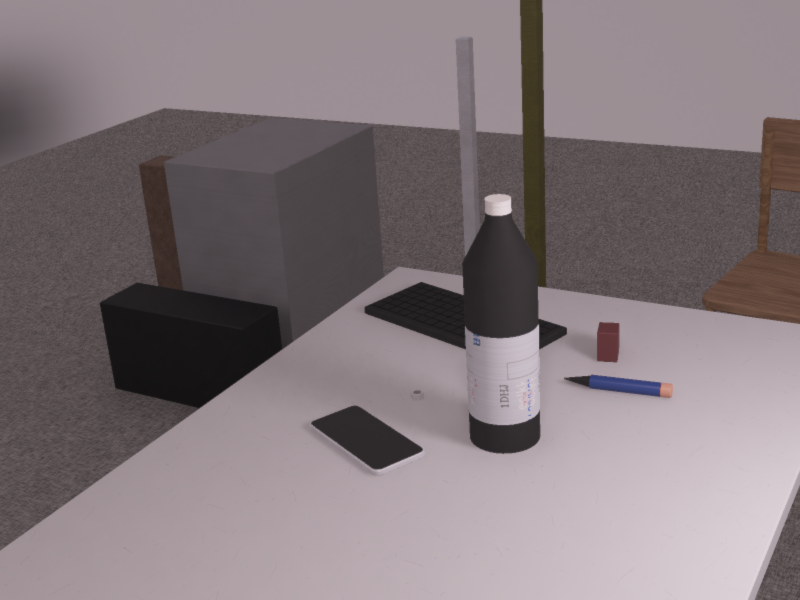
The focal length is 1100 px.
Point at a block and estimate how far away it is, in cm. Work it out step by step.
Location: (608, 342)
Edge pixels: (608, 323), (608, 361)
Size in the image = 361 - 323 = 38 px
Physical size: about 5.3 cm
Distance from the camera = focal length * physical size / size in the image = 1100 * 5.3 / 38 = 153.4 cm
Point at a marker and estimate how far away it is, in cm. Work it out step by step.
Location: (624, 385)
Edge pixels: (564, 378), (672, 391)
Size in the image = sqrt((672 - 564)^2 + (391 - 378)^2) = 109 px
Physical size: about 14.4 cm
Distance from the camera = focal length * physical size / size in the image = 1100 * 14.4 / 109 = 145.3 cm
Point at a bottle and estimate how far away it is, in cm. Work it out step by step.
Location: (502, 334)
Edge pixels: (498, 194), (503, 453)
Size in the image = sqrt((503 - 498)^2 + (453 - 194)^2) = 259 px
Physical size: about 31.7 cm
Distance from the camera = focal length * physical size / size in the image = 1100 * 31.7 / 259 = 134.6 cm
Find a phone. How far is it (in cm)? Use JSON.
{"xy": [367, 440], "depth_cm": 137.5}
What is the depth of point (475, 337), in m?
1.296
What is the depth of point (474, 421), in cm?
134.9
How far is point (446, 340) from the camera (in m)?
1.636
